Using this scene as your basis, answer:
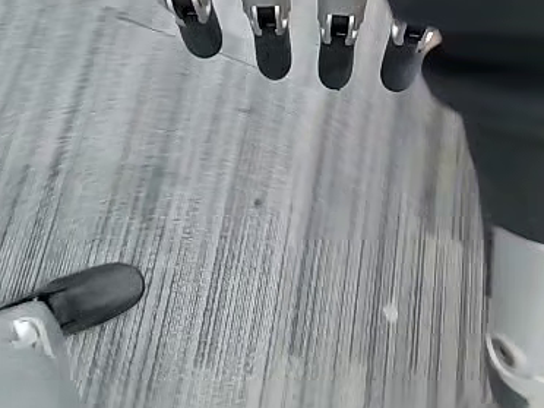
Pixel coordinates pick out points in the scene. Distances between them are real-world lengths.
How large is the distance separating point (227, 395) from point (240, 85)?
17.06 inches

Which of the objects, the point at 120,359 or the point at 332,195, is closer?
the point at 120,359

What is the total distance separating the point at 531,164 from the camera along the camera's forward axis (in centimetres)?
5.9

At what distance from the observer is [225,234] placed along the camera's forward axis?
63.6 cm

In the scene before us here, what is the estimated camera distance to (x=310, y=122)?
0.713 m

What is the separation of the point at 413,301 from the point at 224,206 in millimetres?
335

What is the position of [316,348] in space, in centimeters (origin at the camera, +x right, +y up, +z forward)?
(6.4, -20.5, 64.8)

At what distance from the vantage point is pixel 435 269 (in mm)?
740

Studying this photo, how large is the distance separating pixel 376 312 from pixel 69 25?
0.590 metres

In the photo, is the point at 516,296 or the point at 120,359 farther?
the point at 120,359

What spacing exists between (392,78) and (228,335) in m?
0.507

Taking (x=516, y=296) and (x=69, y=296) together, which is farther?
(x=69, y=296)

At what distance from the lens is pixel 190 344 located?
1.955 ft

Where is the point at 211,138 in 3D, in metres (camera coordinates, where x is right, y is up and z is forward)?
(-0.085, 0.094, 0.656)

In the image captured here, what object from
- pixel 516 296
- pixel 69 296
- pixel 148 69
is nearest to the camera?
pixel 516 296

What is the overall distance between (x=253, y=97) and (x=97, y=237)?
29.6 cm

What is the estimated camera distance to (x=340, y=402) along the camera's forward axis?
2.115 feet

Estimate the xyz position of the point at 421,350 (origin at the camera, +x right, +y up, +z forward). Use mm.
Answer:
(235, -228, 704)

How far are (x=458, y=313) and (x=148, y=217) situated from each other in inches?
20.19

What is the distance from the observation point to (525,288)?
0.230 feet

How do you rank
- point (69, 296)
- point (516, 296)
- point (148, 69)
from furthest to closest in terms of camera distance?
1. point (148, 69)
2. point (69, 296)
3. point (516, 296)

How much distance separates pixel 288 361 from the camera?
632 mm

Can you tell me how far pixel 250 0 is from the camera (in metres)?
0.155
